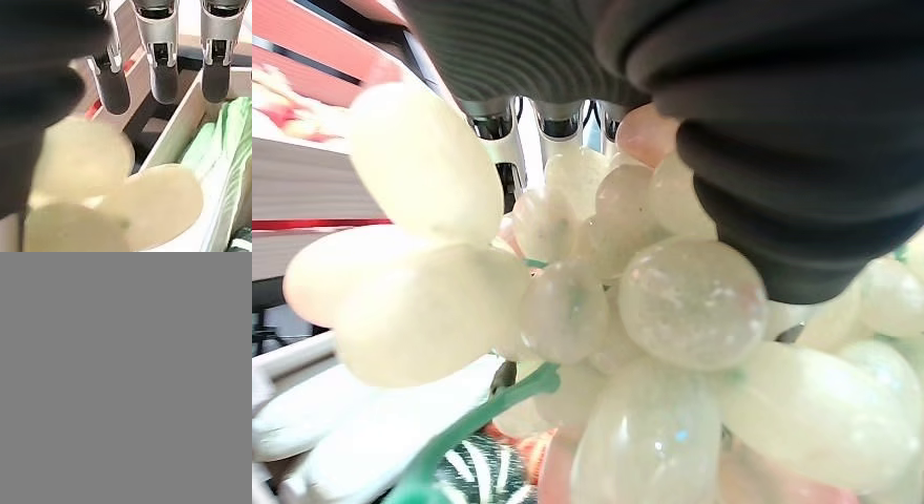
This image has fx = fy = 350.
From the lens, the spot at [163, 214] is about 5.5 in away.
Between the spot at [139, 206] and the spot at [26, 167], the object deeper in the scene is the spot at [139, 206].
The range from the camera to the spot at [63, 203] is 4.9 in.
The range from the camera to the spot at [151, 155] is 19.6 in.
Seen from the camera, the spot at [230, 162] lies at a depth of 16.2 in.
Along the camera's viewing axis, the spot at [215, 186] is 15.7 in out.
